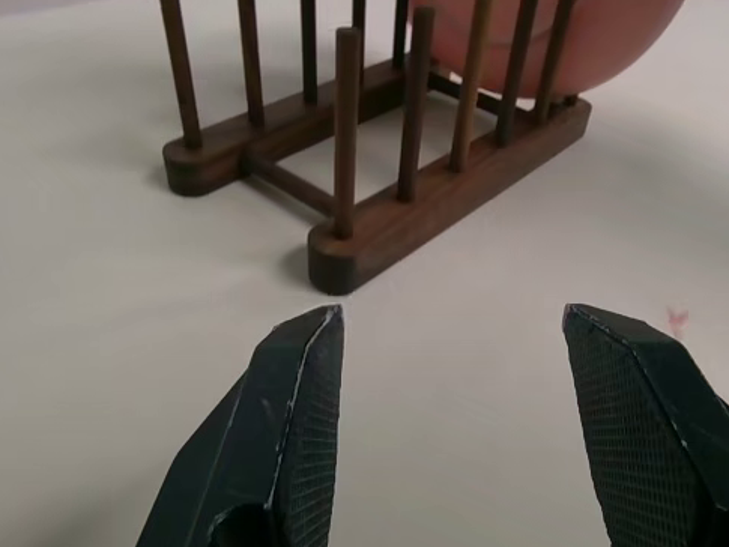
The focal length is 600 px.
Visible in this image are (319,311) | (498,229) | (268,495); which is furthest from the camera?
(498,229)

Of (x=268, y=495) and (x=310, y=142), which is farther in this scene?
(x=310, y=142)

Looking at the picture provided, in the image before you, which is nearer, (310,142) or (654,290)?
(654,290)

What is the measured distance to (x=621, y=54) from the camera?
0.949 feet

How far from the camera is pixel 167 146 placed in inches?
11.04

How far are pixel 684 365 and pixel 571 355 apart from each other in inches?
1.20

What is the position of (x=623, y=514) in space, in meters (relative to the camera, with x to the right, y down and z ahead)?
(0.035, 0.033, 0.077)

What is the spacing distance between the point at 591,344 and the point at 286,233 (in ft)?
0.605

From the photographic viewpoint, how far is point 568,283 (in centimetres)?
24.1

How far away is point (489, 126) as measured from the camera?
13.38 inches

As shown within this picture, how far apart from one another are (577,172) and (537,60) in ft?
0.205

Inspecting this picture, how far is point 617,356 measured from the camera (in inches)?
3.12

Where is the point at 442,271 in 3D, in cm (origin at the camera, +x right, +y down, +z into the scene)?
(3.2, -0.1, 24.4)

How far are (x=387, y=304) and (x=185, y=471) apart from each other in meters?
0.164

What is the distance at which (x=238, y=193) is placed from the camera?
283mm

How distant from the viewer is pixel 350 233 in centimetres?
23.3

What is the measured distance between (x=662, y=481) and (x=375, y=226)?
183mm

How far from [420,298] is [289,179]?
0.288ft

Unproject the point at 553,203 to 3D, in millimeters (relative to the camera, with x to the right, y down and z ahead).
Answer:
(94, -35, 289)

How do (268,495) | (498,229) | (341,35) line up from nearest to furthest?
(268,495) → (341,35) → (498,229)

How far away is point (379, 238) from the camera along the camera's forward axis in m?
0.237

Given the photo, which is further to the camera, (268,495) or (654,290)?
(654,290)

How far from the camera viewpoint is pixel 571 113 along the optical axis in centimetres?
32.7
